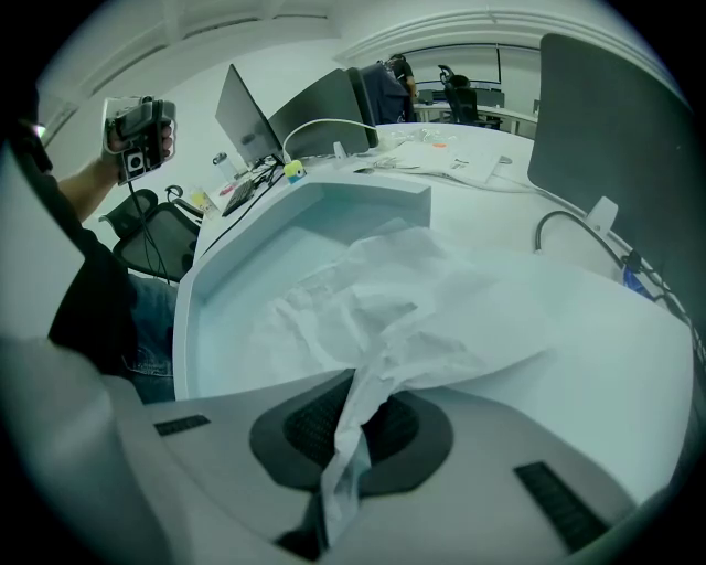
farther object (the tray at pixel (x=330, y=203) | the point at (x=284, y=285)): The tray at pixel (x=330, y=203)
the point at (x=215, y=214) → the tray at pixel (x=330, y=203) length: 0.734 m
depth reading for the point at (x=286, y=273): 0.212 m
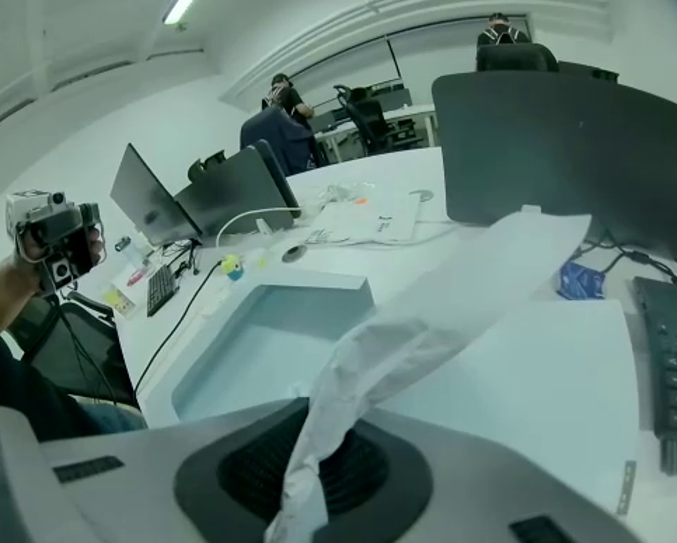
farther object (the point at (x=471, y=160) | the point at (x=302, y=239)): The point at (x=302, y=239)
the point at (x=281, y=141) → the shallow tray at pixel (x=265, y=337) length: 1.276 m
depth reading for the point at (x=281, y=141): 1.178 m
